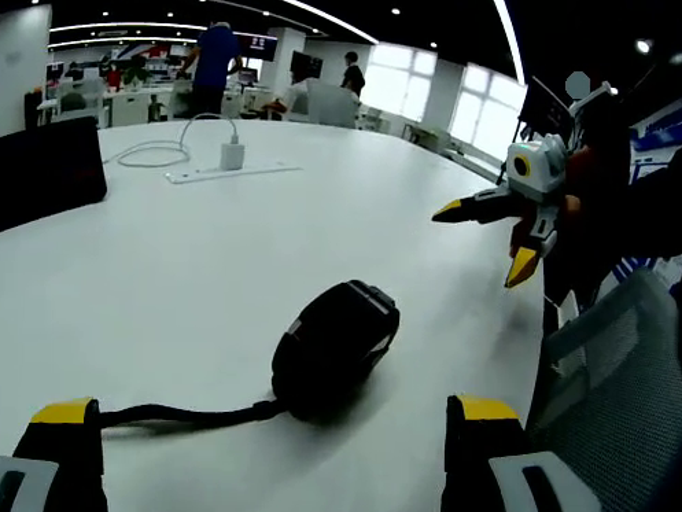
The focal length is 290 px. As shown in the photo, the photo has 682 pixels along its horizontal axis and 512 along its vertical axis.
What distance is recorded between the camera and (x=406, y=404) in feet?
0.697

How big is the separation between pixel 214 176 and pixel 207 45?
2.843 meters

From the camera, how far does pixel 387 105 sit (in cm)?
561.6

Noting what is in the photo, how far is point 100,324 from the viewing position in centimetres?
17.4

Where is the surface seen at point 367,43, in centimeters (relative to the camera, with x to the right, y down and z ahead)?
(83.1, -479.2, 535.8)

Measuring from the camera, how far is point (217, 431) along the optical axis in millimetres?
150

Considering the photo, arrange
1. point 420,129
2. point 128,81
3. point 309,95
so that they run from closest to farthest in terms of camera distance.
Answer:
point 309,95, point 128,81, point 420,129

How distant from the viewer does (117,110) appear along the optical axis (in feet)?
7.233

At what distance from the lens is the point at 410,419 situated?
201 millimetres

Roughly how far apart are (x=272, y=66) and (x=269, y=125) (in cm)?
569.5

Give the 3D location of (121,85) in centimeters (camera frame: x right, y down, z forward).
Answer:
(-264.2, -223.0, 244.2)

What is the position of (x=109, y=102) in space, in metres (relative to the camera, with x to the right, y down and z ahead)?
(-2.394, -1.721, 2.076)

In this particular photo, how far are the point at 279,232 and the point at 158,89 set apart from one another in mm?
3563

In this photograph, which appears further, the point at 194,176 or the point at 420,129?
the point at 420,129

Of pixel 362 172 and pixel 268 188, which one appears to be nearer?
pixel 268 188

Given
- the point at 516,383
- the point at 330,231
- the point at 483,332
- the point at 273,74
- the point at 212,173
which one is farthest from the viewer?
the point at 273,74

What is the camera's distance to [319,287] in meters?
0.304

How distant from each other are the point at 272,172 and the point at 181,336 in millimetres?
441

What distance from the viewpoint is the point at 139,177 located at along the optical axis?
1.328 ft

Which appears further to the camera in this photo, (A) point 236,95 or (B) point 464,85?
(B) point 464,85

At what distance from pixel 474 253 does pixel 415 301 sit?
26.1 centimetres

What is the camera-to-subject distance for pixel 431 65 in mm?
4760

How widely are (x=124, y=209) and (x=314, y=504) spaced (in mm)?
403
